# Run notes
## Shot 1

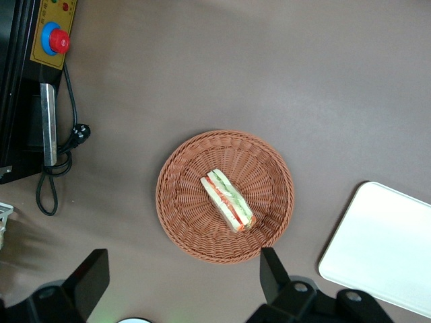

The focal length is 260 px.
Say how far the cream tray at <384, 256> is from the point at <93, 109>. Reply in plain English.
I get 76.7 centimetres.
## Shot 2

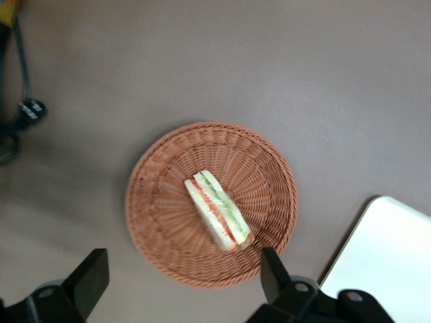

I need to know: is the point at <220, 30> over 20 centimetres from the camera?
yep
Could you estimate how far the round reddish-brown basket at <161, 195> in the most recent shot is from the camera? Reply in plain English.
Its depth is about 47.7 centimetres.
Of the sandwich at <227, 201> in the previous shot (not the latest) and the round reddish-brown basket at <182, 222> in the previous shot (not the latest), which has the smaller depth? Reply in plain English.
The sandwich is in front.
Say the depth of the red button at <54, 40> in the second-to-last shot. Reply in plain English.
Somewhere near 47.2 centimetres.
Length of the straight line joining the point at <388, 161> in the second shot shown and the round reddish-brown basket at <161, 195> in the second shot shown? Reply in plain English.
I get 44.5 centimetres.
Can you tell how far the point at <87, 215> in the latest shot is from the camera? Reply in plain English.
I'd estimate 48.3 centimetres.
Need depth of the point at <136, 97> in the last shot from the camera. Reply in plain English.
45.6 centimetres from the camera.
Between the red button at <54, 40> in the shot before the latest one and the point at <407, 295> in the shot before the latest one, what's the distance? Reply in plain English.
97.3 centimetres or so.
